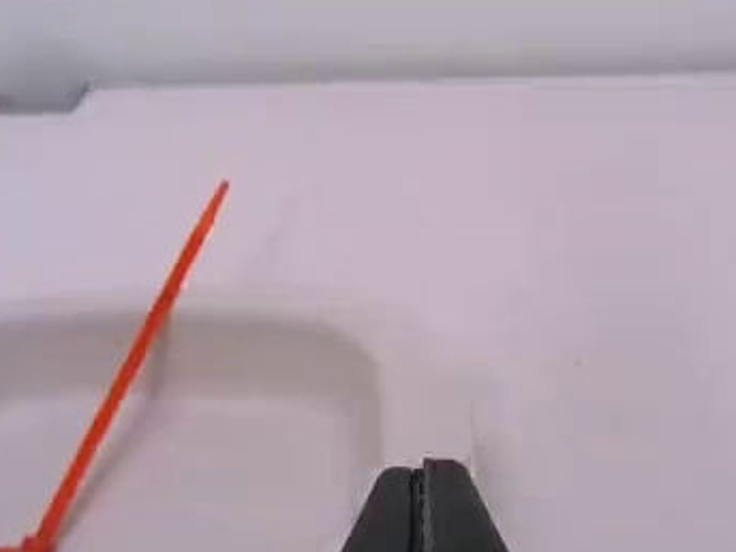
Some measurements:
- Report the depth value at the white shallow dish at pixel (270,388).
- 13.4 inches
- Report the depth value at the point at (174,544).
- 11.7 inches
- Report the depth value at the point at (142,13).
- 21.8 inches
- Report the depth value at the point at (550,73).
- 22.4 inches
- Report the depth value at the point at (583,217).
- 16.7 inches
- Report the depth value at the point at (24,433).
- 13.3 inches
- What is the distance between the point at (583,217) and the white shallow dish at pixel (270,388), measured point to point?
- 7.3 inches
